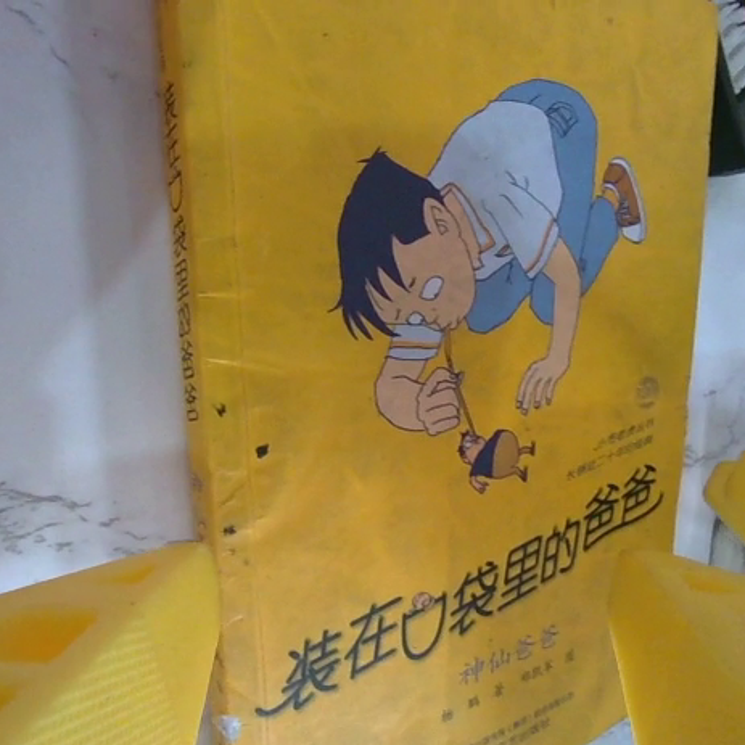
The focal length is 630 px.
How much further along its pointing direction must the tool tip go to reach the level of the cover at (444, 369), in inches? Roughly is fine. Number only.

2

